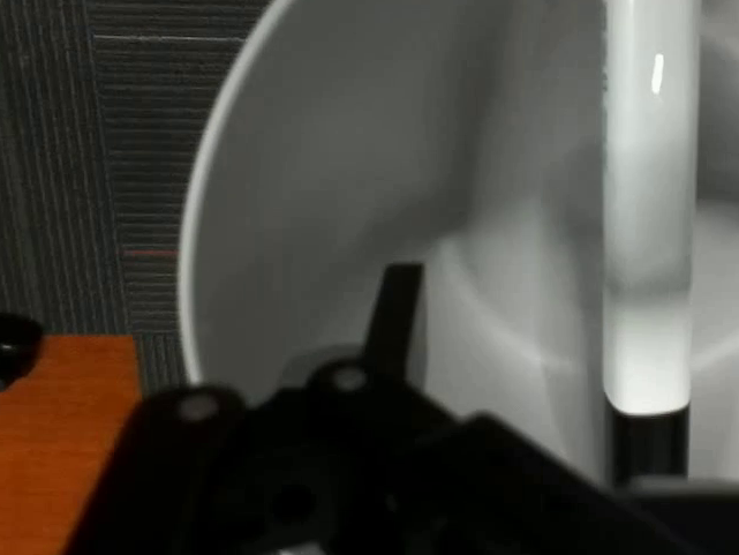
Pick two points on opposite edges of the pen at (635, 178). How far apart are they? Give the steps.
Real size ≈ 1.9 cm
Edges: (603, 178), (695, 179)
Size in the image = sqrt((695 - 603)^2 + (179 - 178)^2) = 92 px
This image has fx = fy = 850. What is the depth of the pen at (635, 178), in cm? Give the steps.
Distance from the camera = focal length * real size / size in the image = 850 * 1.9 / 92 = 17.6 cm
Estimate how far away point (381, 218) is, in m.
0.186
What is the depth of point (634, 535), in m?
0.077
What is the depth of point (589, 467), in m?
0.210
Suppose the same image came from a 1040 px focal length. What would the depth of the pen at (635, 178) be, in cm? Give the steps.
Distance from the camera = focal length * real size / size in the image = 1040 * 1.9 / 92 = 21.5 cm
